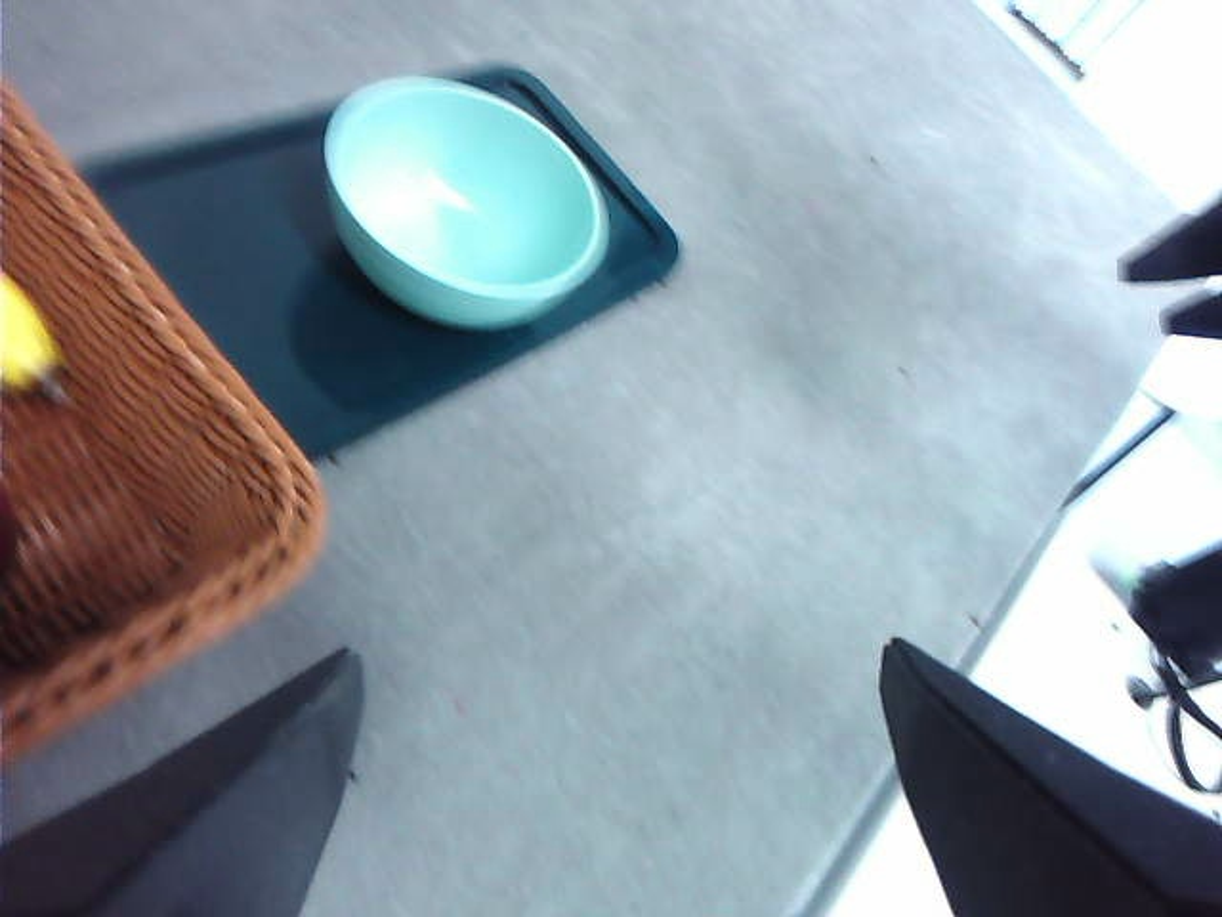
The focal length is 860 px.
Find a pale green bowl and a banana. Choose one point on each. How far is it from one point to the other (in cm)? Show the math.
Pale green bowl: at (472, 218), depth ≈ 43.5 cm
Banana: at (31, 362), depth ≈ 27.5 cm
Offset across the image ≈ 14.3 cm
Depth offset = 43.5 - 27.5 = 16.0 cm
Total distance = √(offset across the image² + depth offset²) = √(14.3² + 16.0²) = 21.5 cm
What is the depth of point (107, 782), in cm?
26.9
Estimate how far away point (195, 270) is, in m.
0.364
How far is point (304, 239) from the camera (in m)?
0.396
